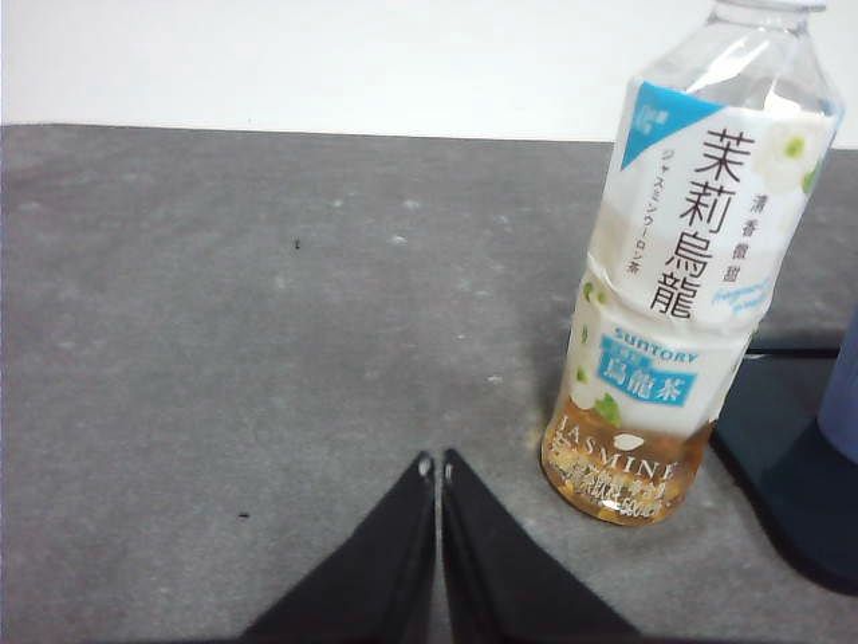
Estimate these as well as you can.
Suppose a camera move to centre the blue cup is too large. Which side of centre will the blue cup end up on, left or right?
left
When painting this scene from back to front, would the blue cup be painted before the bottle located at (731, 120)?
yes
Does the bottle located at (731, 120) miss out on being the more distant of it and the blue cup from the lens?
yes
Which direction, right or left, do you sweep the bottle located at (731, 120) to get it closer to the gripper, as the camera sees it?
left
